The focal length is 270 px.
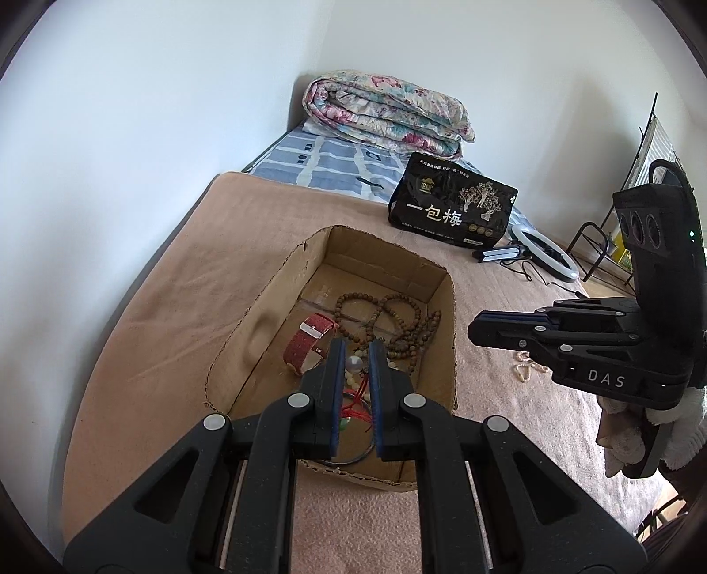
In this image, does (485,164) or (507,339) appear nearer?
(507,339)

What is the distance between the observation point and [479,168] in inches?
61.19

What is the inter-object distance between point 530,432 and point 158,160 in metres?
0.569

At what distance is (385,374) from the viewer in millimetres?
93

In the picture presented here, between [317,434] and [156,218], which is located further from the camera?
[156,218]

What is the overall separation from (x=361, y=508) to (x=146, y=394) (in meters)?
0.209

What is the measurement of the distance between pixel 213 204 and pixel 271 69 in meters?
0.443

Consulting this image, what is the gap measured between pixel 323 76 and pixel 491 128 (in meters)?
1.139

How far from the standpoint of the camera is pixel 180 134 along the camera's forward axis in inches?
11.25

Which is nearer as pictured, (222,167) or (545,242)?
(222,167)

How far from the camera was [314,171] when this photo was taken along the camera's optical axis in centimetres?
66.4

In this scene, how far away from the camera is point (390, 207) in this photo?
1.669ft

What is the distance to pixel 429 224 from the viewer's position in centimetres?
49.8

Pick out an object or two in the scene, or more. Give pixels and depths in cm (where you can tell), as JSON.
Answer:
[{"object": "folded quilt", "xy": [384, 113], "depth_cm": 95.5}, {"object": "pearl necklace", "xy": [526, 369]}, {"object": "cardboard box", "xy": [446, 283], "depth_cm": 31.8}, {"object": "clothes rack", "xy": [604, 249]}, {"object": "black snack bag", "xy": [450, 205], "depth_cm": 47.3}, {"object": "ring light", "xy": [545, 256]}]

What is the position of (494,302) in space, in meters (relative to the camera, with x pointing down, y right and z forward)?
(0.040, 0.232, 0.408)

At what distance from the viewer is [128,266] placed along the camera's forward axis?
0.808 ft

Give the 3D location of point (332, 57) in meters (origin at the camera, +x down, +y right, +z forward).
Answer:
(-1.206, -0.119, 1.120)

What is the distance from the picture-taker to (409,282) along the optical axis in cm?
35.2
